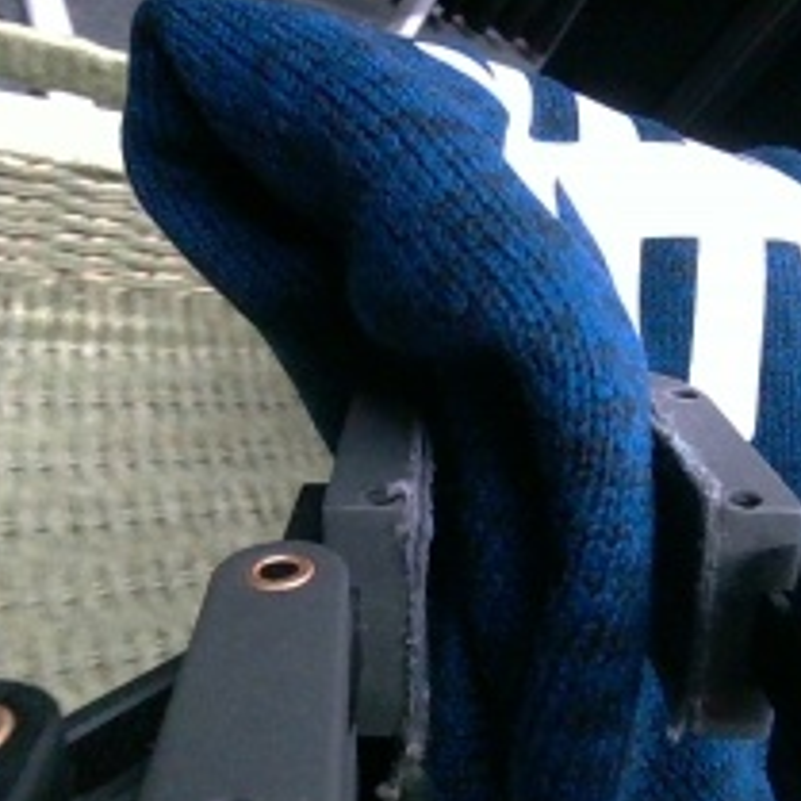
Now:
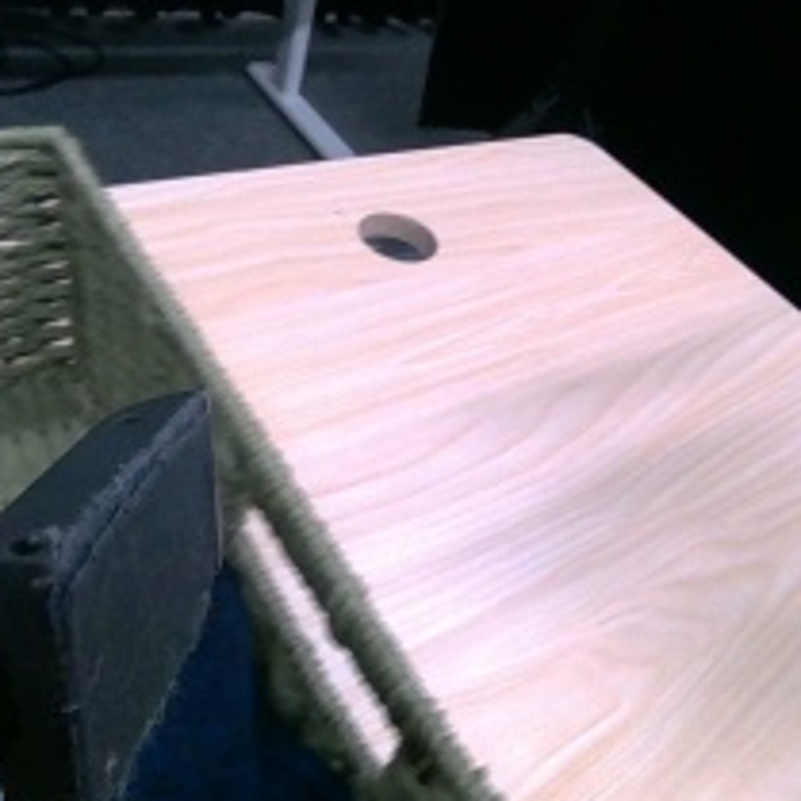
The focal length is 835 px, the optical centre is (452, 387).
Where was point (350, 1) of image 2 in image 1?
[457, 3]
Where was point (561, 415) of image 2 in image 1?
hidden
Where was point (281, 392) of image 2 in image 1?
hidden
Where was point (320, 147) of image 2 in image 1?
hidden
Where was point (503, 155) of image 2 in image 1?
hidden
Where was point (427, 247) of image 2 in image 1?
hidden
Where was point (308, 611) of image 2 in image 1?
hidden
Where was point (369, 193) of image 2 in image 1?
hidden
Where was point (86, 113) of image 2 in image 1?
hidden
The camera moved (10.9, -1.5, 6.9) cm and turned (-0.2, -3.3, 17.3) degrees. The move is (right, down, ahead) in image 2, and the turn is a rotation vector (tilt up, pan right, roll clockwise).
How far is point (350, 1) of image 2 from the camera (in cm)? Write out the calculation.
Same point in image 1: (457, 3)
Lens distortion: small
Without the rotation = (457, 3) rotated by (0.2, 3.3, -17.3) degrees = (390, 9)
Parallax in x = 390 - 350 = 40 px
Pixels from centre = 390 - 452 = -62 px
Depth = (focal length × move right - pixels from centre × move ahead) / parallax = (835 × 10.9 - (-62) × 6.9) / 40 = (9101.5 - (-427.8)) / 40 = 9529.3 / 40 = 238.2 cm
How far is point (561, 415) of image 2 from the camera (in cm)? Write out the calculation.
Same point in image 1: hidden, so can't triangulate
Estimated depth ≈ 43.9 cm
